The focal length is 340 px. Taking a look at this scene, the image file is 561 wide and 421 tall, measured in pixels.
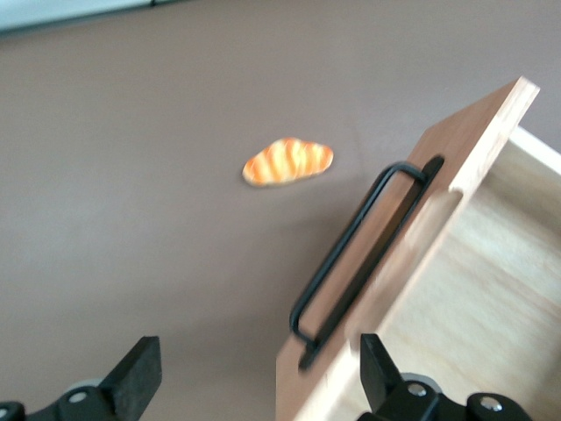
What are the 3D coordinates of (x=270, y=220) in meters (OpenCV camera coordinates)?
(-0.019, 0.008, 0.509)

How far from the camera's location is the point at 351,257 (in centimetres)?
29.8

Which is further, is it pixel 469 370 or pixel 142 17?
pixel 142 17

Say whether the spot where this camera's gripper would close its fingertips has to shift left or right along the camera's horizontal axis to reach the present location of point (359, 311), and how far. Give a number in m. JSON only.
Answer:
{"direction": "right", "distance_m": 0.058}

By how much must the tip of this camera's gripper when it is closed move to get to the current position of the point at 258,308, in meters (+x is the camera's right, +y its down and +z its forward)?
(-0.025, 0.087, 0.347)

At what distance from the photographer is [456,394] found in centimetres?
32.8

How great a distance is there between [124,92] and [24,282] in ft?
1.053

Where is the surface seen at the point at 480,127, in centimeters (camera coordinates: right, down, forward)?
(12.3, -5.5, 21.1)

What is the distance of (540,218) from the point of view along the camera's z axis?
32.6cm

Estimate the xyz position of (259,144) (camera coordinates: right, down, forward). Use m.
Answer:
(-0.035, -0.106, 0.509)

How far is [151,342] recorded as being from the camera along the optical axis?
0.451 ft

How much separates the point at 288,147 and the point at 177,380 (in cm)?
38.7

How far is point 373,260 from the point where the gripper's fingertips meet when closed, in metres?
0.095

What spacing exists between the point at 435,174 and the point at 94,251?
480mm

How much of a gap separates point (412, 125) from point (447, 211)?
0.353 meters

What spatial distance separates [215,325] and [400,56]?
0.493 metres

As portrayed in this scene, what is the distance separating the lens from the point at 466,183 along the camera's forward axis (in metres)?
0.201

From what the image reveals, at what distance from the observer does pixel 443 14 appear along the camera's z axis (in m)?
0.513

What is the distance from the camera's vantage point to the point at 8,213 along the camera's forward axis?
0.503 meters

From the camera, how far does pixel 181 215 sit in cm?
50.7

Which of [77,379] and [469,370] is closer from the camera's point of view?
[469,370]

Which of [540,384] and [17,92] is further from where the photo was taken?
[17,92]

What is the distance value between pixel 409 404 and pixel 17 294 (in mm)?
597

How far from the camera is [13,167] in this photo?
1.649 feet

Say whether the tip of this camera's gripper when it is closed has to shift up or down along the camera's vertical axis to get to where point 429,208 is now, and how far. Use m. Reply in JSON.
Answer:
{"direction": "up", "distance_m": 0.057}
